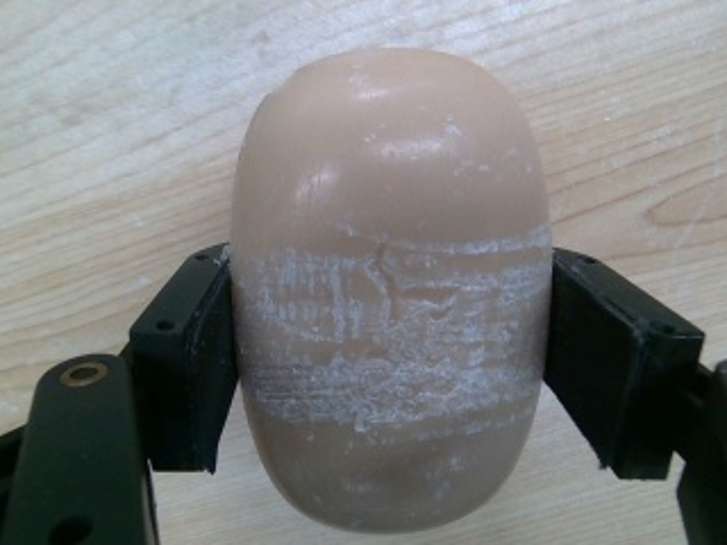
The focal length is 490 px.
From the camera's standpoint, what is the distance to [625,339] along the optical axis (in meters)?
0.07

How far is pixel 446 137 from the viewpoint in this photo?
0.07 meters

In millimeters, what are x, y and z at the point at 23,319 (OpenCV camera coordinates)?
(-92, 13, 128)

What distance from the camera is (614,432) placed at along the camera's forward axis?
0.07 meters

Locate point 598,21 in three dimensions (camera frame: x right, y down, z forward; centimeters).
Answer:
(5.8, -6.3, 12.5)

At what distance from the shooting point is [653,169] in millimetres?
133

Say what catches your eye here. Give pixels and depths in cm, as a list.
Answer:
- tan soap bar (387, 282): 7.0 cm

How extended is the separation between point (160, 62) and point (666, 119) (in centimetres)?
13.0

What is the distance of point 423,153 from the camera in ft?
0.23

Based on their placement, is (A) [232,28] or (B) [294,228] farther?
(A) [232,28]

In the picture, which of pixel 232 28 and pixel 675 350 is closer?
pixel 675 350

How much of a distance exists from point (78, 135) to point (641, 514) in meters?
0.19

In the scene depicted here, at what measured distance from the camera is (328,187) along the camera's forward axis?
6.7 cm

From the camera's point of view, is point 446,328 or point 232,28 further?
point 232,28

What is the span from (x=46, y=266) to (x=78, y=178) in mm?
25

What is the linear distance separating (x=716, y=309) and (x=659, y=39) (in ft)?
0.25

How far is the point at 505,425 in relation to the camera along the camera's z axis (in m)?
0.08

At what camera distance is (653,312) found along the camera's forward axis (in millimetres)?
73
